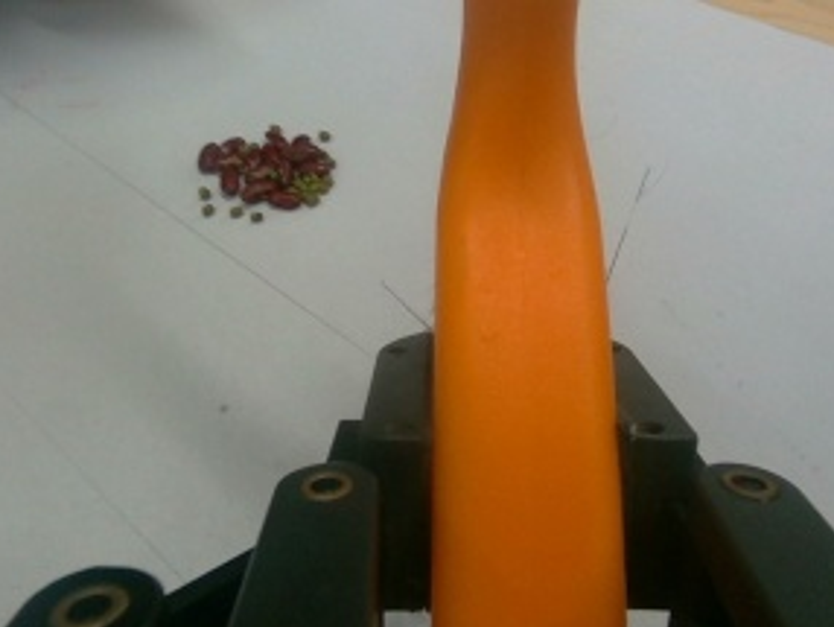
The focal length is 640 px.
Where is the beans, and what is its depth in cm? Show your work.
Location: (266, 173)
Opposite edges: (199, 167), (333, 167)
Apparent span = 333 - 199 = 134 px
True span ≈ 6.1 cm
Depth = focal length × true span / apparent span = 640 × 6.1 / 134 = 29.1 cm
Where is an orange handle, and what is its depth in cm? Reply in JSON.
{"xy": [526, 363], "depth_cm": 8.1}
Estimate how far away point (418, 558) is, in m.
0.079
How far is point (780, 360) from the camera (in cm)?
22.2
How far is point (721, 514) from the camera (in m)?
0.067
